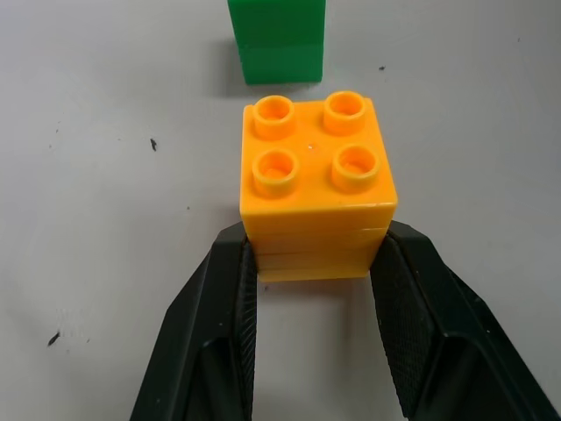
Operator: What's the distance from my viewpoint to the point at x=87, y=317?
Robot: about 4.1 inches
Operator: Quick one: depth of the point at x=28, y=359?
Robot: about 3.9 inches
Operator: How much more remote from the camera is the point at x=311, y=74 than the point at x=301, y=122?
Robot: about 1.8 inches
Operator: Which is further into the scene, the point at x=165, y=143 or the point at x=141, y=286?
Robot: the point at x=165, y=143
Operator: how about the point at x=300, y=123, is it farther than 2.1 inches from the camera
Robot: yes
